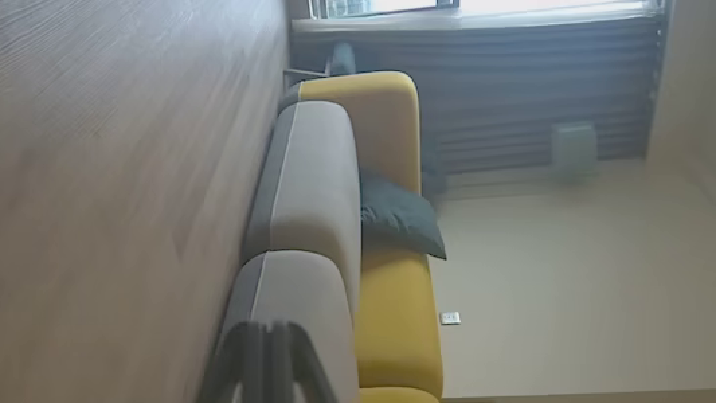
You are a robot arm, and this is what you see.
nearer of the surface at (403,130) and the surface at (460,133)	the surface at (403,130)
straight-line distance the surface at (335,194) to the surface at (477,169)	2.05 meters
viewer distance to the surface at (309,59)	3.85 meters
